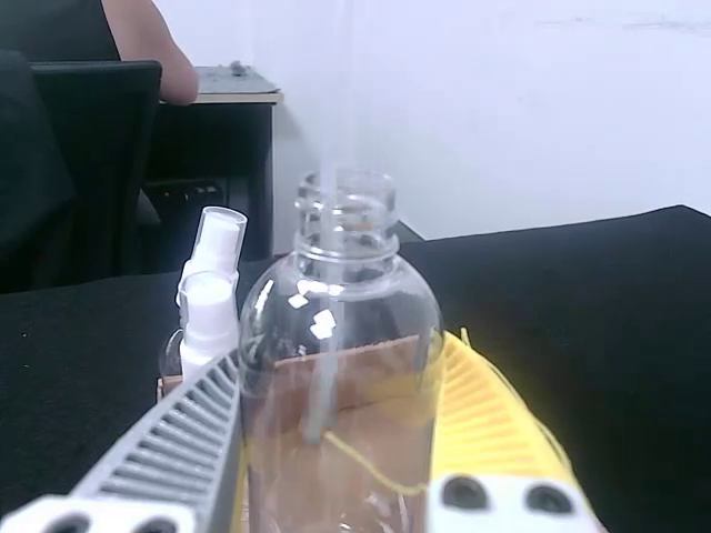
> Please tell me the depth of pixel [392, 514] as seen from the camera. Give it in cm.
approximately 9.9 centimeters
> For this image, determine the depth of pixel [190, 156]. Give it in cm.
approximately 155.8 centimeters
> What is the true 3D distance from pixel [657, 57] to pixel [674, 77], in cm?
approximately 4.2 centimeters
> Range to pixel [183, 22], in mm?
approximately 1624 millimeters
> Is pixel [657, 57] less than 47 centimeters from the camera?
nope
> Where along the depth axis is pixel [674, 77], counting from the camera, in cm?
approximately 69.3 centimeters
